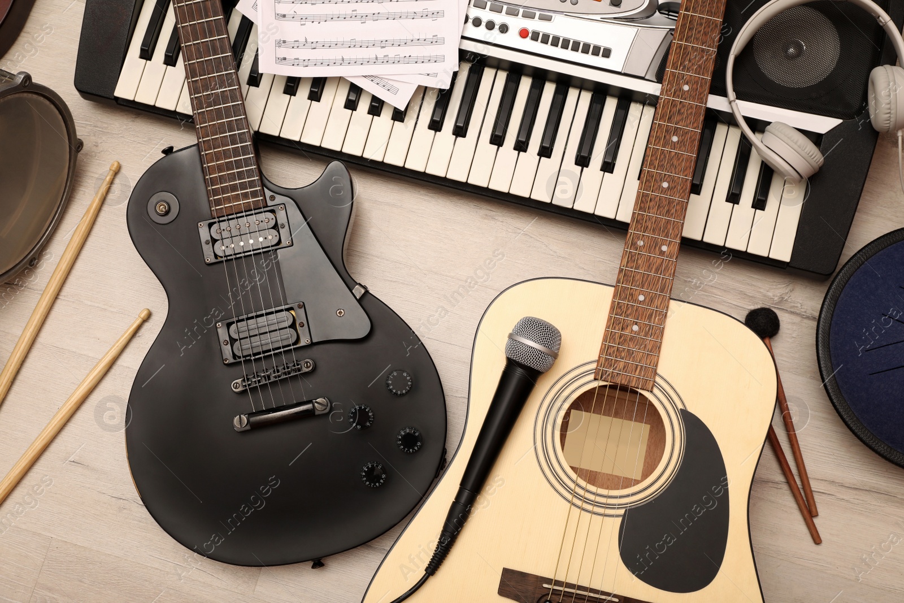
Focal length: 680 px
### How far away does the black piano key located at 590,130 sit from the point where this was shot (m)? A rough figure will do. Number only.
0.74

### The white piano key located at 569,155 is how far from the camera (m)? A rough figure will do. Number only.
0.75

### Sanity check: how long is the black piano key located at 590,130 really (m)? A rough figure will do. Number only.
0.08

